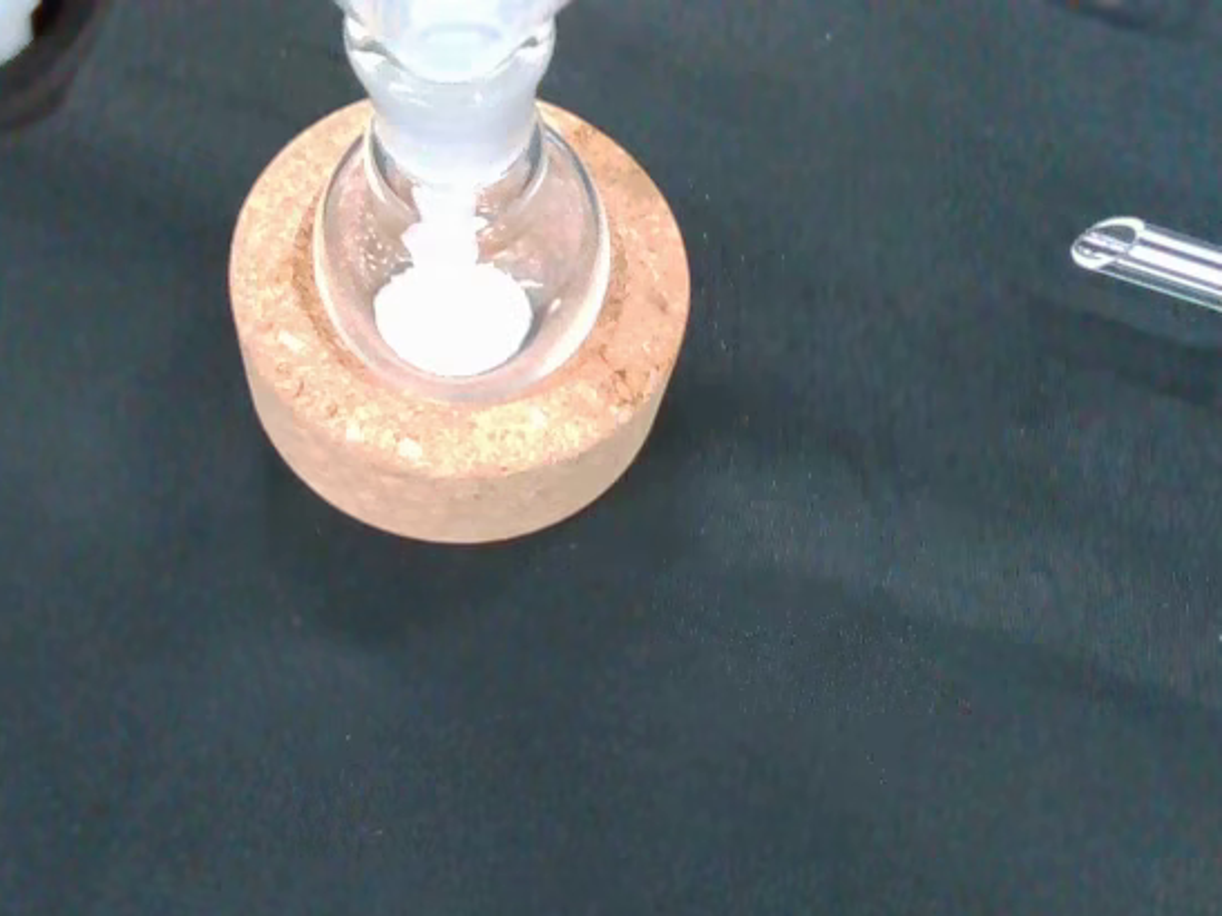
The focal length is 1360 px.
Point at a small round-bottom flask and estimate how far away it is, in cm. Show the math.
Position in the image: (459, 229)
Edges: (323, 199), (600, 205)
Apparent span = √((600 − 323)² + (205 − 199)²) = 277 px
Real span ≈ 4.6 cm
Distance from the camera = focal length × real span / apparent span = 1360 × 4.6 / 277 = 22.6 cm
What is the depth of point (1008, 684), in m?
0.244
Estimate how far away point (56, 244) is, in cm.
26.2
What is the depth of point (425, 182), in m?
0.198
